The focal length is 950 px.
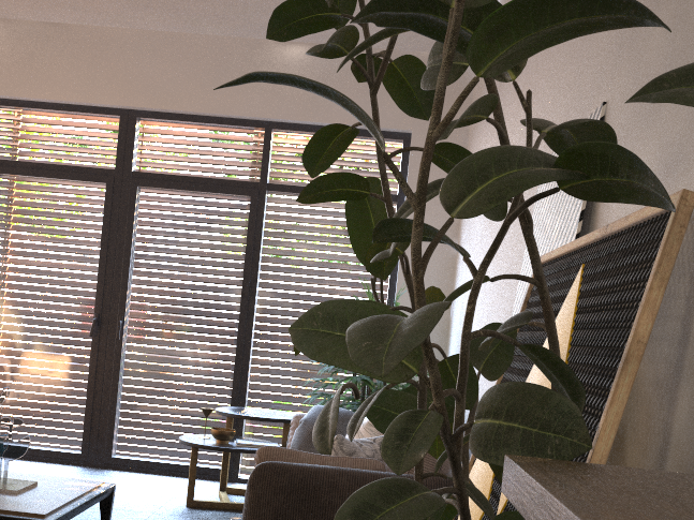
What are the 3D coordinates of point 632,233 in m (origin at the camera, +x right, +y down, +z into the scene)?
(0.62, -0.06, 2.09)

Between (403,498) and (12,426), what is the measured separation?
4131 mm

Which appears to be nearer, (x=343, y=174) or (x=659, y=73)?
(x=343, y=174)

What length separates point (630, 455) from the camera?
2144 millimetres

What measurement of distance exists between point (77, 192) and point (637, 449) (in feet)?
21.1

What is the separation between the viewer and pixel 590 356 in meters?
2.07

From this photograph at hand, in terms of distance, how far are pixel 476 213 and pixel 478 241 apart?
493 centimetres

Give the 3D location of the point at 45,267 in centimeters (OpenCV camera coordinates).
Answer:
(-247, 6, 773)

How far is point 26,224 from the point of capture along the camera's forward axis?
7.76 meters

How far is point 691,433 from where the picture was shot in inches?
69.7

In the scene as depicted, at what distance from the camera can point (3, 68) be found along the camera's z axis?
303 inches

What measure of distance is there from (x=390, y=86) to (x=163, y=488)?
544 cm

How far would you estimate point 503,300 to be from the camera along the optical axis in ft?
14.8

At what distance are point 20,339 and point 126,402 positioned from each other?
1019mm

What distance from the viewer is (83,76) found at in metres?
7.67

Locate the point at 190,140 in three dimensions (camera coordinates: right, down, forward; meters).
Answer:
(-1.27, -0.96, 7.79)

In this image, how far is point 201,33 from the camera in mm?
7312

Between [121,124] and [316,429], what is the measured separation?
6.79 m

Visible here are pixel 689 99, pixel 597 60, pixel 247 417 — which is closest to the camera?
pixel 689 99

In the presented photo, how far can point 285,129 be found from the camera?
7700 millimetres

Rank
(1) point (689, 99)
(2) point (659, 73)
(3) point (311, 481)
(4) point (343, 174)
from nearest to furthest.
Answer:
1. (1) point (689, 99)
2. (4) point (343, 174)
3. (2) point (659, 73)
4. (3) point (311, 481)

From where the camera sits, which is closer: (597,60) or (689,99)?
(689,99)
